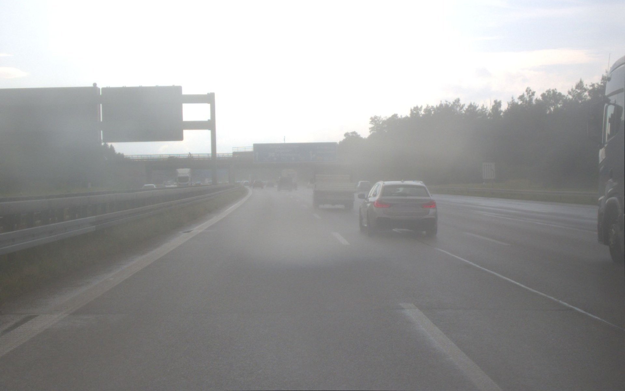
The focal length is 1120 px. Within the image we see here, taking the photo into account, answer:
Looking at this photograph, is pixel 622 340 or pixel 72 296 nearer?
pixel 622 340

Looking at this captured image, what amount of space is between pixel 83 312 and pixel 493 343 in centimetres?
481

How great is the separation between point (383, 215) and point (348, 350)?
1777 cm

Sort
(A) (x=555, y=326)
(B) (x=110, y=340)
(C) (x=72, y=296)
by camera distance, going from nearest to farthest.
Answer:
1. (B) (x=110, y=340)
2. (A) (x=555, y=326)
3. (C) (x=72, y=296)

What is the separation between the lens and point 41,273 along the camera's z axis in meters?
15.7

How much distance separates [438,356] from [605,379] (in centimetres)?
162

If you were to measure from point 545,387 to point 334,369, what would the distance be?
66.8 inches

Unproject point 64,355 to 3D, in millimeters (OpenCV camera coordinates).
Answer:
(-2063, 1366, 9379)

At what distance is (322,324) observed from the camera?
1171cm

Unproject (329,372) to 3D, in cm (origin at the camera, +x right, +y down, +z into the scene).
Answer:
(15, 140, 870)

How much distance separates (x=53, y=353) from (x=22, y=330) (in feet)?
5.40

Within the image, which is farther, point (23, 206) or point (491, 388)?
point (23, 206)

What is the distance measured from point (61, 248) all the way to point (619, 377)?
1296cm

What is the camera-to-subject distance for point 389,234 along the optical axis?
27.6 m

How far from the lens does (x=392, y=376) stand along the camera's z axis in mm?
8537

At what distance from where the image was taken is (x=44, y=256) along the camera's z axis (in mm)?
18435

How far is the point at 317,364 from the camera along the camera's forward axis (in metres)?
9.11

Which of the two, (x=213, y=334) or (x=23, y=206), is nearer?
(x=213, y=334)

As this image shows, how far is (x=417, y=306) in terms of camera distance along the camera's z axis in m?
13.2

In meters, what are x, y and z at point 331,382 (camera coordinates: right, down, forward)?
(0.16, 1.41, 8.32)

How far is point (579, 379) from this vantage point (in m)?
8.36

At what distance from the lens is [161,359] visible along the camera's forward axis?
9291 mm

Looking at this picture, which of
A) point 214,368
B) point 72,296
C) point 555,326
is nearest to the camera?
point 214,368
